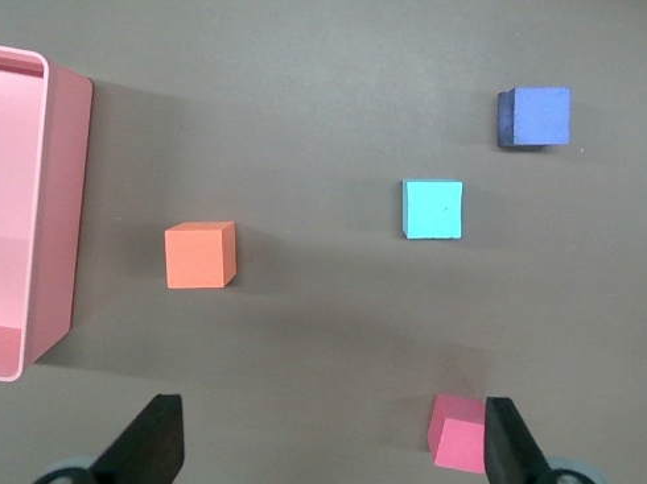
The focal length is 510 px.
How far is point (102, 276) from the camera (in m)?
0.597
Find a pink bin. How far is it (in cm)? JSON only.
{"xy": [16, 111], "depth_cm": 56.4}
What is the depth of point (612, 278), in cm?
61.4
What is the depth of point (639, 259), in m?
0.612
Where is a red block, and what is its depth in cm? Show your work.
Pixel: (457, 427)
Endpoints: (456, 397), (456, 468)
Span in pixels = 468 − 397 = 71 px
True span ≈ 7.8 cm
Depth = focal length × true span ÷ span in pixels = 510 × 7.8 ÷ 71 = 56.0 cm
